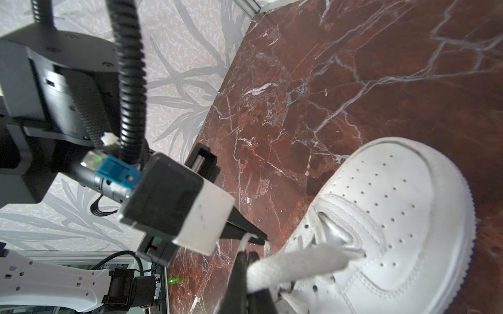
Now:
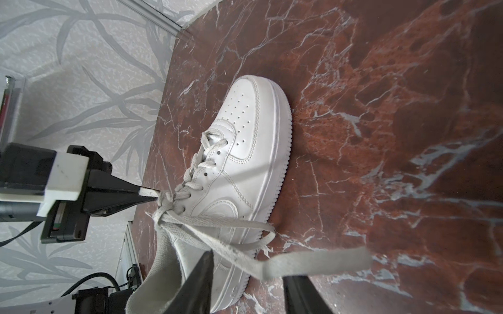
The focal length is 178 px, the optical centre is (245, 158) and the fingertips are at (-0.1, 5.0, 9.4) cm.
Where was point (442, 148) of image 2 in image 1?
out of view
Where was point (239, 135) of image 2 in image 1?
[390, 253]
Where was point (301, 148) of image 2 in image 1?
[483, 294]
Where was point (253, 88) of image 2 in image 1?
[429, 177]
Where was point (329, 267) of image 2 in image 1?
out of view
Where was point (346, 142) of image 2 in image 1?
out of view
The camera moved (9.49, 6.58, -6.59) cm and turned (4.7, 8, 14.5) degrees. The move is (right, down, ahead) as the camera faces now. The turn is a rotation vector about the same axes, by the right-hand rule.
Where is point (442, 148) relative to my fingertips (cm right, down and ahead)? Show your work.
In image 1: out of view, so can't triangulate
Estimated depth ≈ 11.9 cm
Right of the camera = (x − centre x) × depth / focal length = (442 − 245) × 11.9 / 178 = 13.2 cm
Down from the camera = (y − centre y) × depth / focal length = (148 − 158) × 11.9 / 178 = -0.7 cm
Offset = (right, down, depth) − fingertips = (13.2, -0.7, 11.9) − (-0.1, 5.0, 9.4) = (13.3, -5.7, 2.5) cm
Between the fingers? no
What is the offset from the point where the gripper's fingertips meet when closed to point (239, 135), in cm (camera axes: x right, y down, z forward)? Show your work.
In image 1: (390, 253)
Lens distortion: small
Corrected for the turn = (390, 253) rotated by (-4.7, -8, -14.5) degrees = (376, 227)
Shift in x = 376 − 239 = 137 px
Pixels from centre = 376 − 245 = 131 px
Depth = (focal length × move right − pixels from centre × move ahead) / shift = (178 × 9.49 − 131 × (-6.59)) / 137 = (1689.22 − (-863.29)) / 137 = 2552.51 / 137 = 18.6 cm
Right of the camera ≈ -0.6 cm
Down from the camera ≈ -2.2 cm
Offset = (right, down, depth) − fingertips = (-0.6, -2.2, 18.6) − (-0.1, 5.0, 9.4) = (-0.5, -7.2, 9.2) cm
Between the fingers? no
